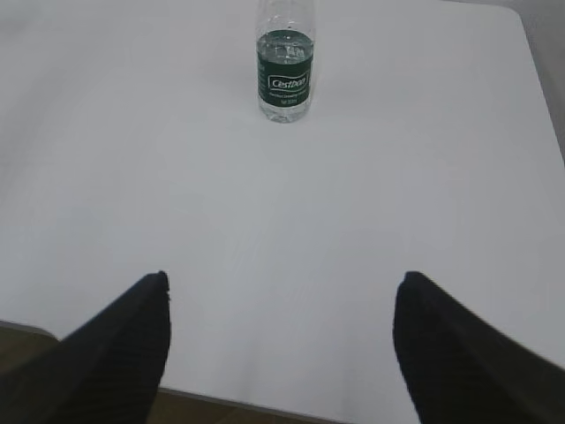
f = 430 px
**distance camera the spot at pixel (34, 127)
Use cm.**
47.5 centimetres

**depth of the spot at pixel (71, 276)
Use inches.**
14.5 inches

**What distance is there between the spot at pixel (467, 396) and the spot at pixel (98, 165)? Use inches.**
17.1 inches

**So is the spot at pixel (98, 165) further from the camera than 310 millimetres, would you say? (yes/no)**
yes

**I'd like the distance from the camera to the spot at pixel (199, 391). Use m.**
0.316 metres

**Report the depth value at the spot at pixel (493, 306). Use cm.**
35.9 centimetres

